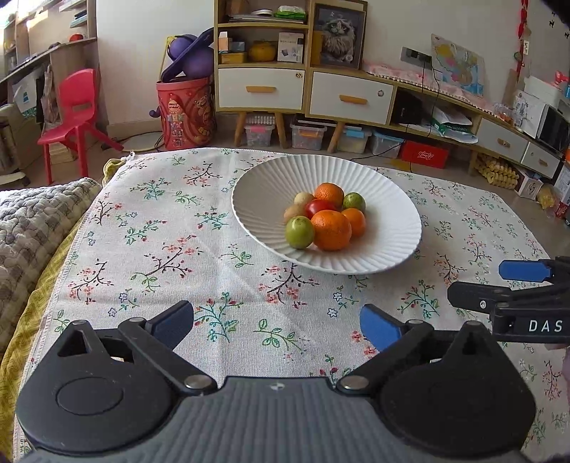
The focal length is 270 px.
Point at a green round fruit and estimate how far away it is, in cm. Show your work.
Location: (299, 232)
Endpoints: (299, 216), (299, 249)
Size in the image = 249 - 216 = 33 px
Actual size ≈ 2.9 cm
Depth = focal length × actual size / size in the image = 270 × 2.9 / 33 = 23.7 cm
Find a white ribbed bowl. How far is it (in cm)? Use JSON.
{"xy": [266, 190], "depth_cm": 30.8}
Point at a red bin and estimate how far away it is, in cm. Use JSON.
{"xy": [185, 102], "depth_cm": 98.7}
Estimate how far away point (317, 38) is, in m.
0.895
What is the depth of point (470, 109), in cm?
93.3
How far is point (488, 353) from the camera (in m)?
0.062
